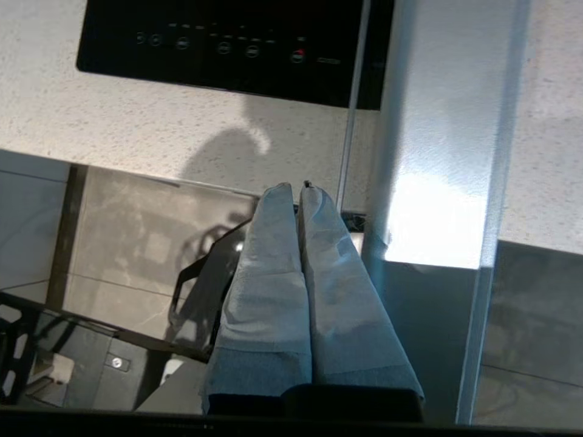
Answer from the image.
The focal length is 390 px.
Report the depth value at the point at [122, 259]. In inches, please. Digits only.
55.9
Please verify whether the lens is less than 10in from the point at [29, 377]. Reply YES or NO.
NO
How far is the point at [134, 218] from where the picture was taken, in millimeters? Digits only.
1407
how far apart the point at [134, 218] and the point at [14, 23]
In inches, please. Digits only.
40.8
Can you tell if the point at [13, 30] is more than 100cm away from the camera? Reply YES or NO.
NO
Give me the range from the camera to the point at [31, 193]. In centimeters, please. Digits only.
118.3
